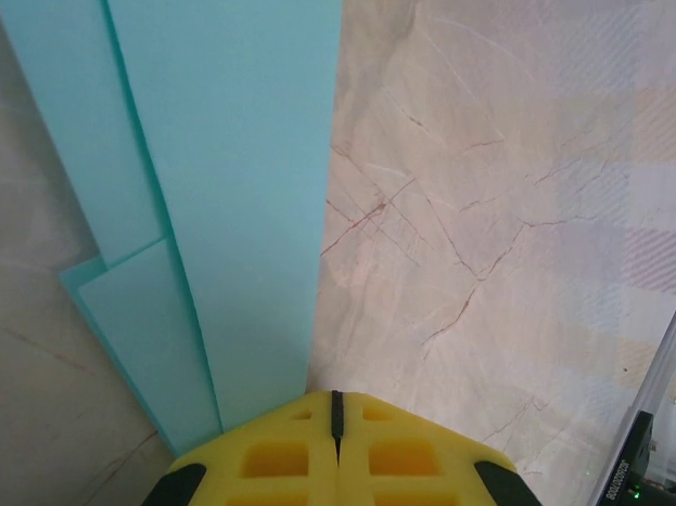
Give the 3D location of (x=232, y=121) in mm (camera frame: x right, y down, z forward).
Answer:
(-16, -20, 66)

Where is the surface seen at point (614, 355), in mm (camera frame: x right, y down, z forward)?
(196, 73, 300)

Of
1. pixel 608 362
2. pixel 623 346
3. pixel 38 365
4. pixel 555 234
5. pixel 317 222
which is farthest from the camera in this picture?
pixel 623 346

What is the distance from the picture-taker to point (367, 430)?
7.1 centimetres

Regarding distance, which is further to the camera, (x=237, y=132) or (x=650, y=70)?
(x=650, y=70)

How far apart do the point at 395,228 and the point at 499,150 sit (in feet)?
0.185

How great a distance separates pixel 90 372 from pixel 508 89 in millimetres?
136

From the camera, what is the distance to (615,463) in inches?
14.26

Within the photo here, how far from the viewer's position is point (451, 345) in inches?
5.21

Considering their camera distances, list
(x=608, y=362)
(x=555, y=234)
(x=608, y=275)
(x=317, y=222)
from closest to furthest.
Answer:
(x=317, y=222) < (x=555, y=234) < (x=608, y=275) < (x=608, y=362)

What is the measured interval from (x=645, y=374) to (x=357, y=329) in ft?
1.413

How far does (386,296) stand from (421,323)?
1.9 centimetres

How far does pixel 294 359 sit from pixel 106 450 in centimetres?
3.4

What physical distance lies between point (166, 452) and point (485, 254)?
0.356 feet

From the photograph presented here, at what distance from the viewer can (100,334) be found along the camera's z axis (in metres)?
0.060

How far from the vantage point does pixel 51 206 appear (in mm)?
54

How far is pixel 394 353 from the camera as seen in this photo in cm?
11.1

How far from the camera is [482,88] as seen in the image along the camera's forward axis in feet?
0.406

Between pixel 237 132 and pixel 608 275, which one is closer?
pixel 237 132

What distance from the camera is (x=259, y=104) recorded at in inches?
2.72

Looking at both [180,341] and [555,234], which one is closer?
[180,341]

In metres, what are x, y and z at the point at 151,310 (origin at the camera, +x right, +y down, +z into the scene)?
(-0.028, 0.008, 0.062)

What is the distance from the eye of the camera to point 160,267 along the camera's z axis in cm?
6.2
